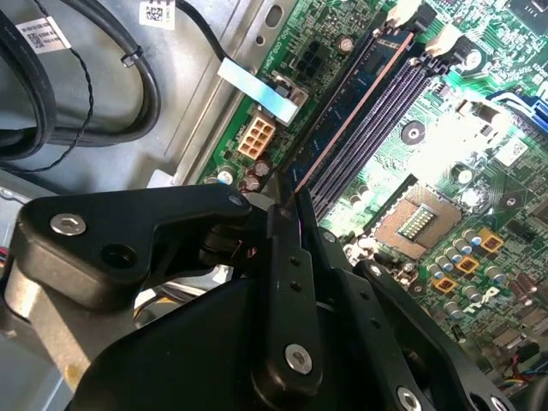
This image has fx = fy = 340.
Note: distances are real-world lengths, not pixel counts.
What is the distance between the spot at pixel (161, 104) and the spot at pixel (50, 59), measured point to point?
53 mm.
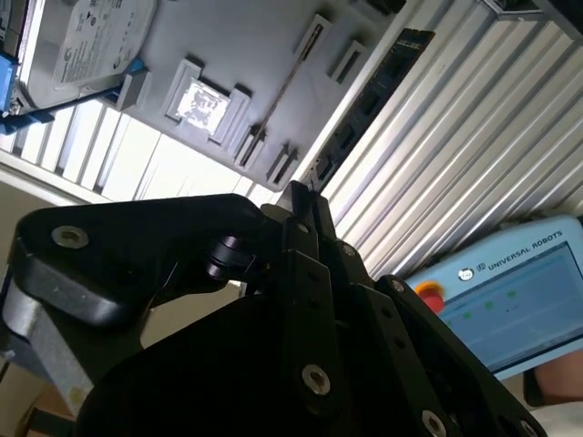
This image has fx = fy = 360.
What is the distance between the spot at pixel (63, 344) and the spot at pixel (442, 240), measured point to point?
407 mm.
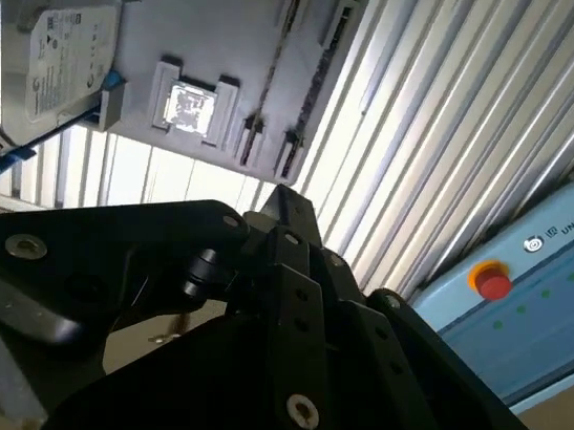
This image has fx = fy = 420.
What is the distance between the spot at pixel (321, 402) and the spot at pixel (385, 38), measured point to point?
317 mm.
